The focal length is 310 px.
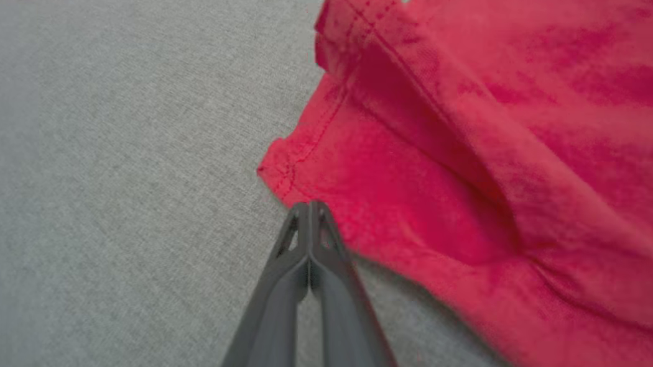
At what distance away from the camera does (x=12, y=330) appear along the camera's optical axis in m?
0.125

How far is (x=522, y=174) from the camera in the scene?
91 mm

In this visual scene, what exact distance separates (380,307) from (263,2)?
20.2 cm

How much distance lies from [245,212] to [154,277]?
47 millimetres

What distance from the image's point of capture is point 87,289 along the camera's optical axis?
0.413ft

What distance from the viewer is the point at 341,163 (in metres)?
0.113

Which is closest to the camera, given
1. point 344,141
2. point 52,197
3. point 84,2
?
point 344,141

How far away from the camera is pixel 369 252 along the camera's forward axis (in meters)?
0.104

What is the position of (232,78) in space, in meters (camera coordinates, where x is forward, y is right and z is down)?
(0.170, -0.053, -0.059)

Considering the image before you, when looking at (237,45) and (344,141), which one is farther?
(237,45)

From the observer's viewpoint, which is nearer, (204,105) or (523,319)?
(523,319)

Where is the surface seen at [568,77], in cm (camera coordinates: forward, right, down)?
(11.4, 8.5, -3.8)

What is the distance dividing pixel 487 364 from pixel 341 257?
2.56 inches

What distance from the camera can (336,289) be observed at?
7.0cm

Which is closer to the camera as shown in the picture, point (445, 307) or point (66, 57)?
point (445, 307)

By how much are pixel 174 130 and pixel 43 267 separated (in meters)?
0.092

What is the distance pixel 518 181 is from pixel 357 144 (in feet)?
0.164

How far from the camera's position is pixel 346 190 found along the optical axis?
11.2 cm

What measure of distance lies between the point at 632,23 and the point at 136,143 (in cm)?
21.9

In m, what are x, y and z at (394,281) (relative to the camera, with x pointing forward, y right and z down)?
(0.113, 0.024, 0.035)

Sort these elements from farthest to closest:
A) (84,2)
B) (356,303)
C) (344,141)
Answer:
(84,2) → (344,141) → (356,303)

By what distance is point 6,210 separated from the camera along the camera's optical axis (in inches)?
5.97

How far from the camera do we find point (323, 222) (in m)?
0.091
